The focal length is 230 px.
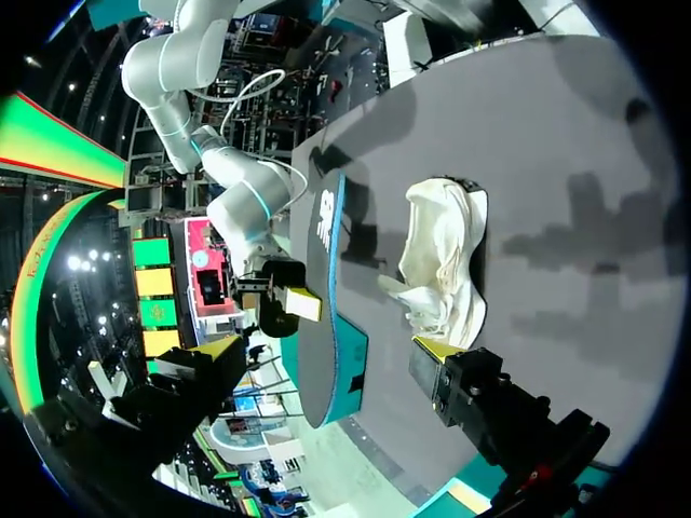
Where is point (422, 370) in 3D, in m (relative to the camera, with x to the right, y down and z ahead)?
(0.040, 0.052, 0.092)

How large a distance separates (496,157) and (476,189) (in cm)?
6.2

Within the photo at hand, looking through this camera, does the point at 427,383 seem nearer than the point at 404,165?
Yes

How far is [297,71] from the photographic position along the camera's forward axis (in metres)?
2.105

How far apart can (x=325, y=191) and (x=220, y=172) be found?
38.6cm

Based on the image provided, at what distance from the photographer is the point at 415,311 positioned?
11.94 inches

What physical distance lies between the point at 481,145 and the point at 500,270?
19.1cm

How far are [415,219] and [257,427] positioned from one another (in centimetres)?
630.9

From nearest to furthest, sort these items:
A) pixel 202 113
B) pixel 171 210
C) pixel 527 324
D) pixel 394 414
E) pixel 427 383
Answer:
pixel 427 383 → pixel 527 324 → pixel 394 414 → pixel 202 113 → pixel 171 210

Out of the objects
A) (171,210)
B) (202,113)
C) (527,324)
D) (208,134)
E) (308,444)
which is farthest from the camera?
(308,444)

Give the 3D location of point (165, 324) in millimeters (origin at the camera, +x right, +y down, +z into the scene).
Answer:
(-5403, 2089, 5491)

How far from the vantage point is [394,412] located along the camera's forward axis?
18.71 inches

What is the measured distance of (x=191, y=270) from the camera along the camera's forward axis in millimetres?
5658

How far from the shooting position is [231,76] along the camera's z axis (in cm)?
174.1

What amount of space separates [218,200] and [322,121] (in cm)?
228.7

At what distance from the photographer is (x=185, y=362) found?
0.061m

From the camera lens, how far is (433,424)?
363 mm

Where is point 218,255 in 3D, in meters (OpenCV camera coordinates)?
(-3.437, -0.081, 6.008)

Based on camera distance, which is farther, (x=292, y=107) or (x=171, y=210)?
(x=292, y=107)

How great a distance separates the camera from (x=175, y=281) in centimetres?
551.0

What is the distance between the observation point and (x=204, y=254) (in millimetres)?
5797

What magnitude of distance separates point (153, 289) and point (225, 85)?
6122mm

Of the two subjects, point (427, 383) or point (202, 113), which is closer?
point (427, 383)
